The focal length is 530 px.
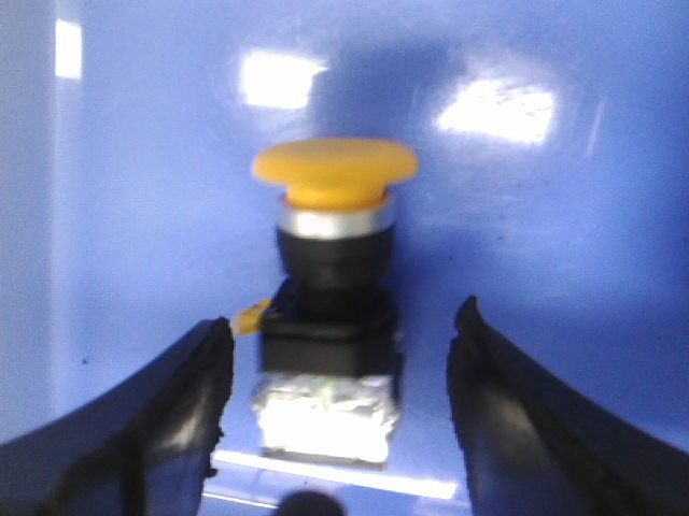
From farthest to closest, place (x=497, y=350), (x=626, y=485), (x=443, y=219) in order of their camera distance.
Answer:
1. (x=443, y=219)
2. (x=497, y=350)
3. (x=626, y=485)

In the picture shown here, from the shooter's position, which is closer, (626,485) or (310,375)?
(626,485)

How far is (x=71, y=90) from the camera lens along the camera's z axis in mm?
145

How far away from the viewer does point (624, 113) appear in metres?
0.136

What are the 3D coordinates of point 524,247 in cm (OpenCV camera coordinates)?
(5.0, 0.4, 14.8)

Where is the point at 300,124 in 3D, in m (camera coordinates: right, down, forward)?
(-0.012, -0.030, 0.145)

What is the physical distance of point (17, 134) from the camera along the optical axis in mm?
139

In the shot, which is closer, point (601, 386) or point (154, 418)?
point (154, 418)

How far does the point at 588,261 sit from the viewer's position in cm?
14.7

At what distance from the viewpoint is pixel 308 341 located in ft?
0.409

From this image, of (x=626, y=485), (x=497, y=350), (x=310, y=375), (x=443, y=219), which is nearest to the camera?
(x=626, y=485)

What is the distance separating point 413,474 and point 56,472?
13.3 centimetres

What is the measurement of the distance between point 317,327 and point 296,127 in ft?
0.185

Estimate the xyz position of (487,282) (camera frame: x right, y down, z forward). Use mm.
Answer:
(41, 14, 152)

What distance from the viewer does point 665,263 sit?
0.472 ft

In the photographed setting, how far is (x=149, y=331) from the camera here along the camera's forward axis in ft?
0.539

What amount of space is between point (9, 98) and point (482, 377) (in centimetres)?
13.2

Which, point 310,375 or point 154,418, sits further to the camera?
point 310,375

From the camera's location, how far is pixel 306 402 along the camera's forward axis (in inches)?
5.06

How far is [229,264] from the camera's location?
158 millimetres

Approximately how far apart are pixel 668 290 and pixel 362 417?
0.091 meters

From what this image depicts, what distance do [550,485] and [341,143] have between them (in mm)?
82

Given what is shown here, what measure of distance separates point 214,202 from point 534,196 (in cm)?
9.0
